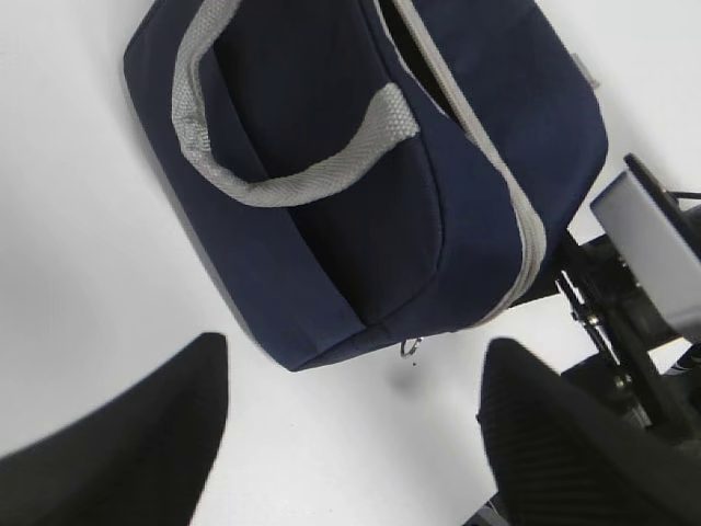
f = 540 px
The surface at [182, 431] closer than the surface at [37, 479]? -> No.
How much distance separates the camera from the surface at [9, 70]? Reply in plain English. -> The surface at [9, 70] has a depth from the camera of 35.6 cm.
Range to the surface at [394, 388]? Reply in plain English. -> The depth of the surface at [394, 388] is 37.3 cm.
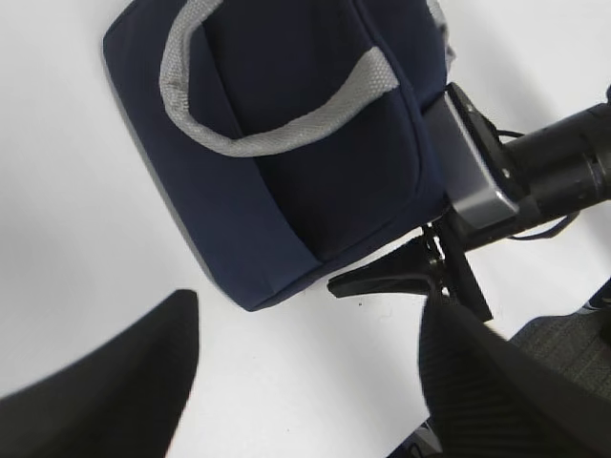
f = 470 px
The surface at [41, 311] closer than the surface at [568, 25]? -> Yes.
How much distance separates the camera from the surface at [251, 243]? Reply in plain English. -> The surface at [251, 243] has a depth from the camera of 29.9 cm.
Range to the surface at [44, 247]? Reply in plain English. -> The depth of the surface at [44, 247] is 32.4 cm.
